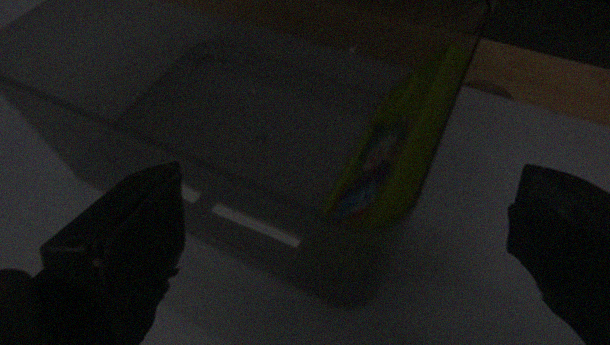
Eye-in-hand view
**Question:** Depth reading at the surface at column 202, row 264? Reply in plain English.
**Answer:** 23.3 cm.

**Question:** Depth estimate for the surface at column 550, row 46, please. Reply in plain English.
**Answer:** Looks like 118.8 cm.

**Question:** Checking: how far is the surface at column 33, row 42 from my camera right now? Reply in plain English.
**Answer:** It's roughly 22.1 cm from the lens.

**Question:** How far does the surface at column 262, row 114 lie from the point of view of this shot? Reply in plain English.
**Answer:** 30.0 cm or so.

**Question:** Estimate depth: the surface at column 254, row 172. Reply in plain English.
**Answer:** Depth: 27.0 cm.

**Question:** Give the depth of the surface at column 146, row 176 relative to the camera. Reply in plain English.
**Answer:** About 8.4 cm from the camera.

